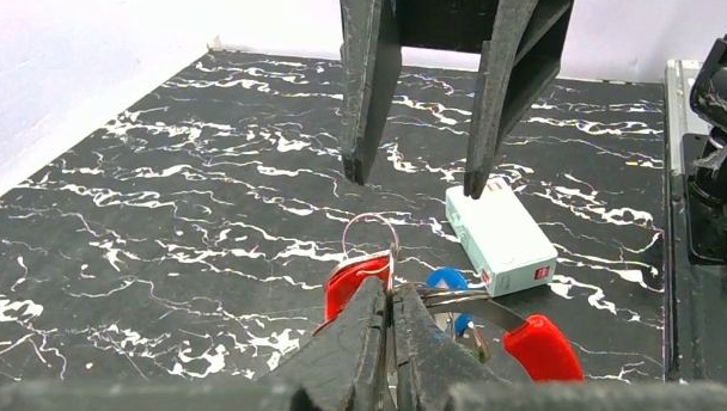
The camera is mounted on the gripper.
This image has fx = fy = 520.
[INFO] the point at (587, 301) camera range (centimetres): 39.6
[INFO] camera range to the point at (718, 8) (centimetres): 61.9
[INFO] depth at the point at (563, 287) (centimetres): 41.1
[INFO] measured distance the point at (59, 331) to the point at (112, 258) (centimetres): 8.6
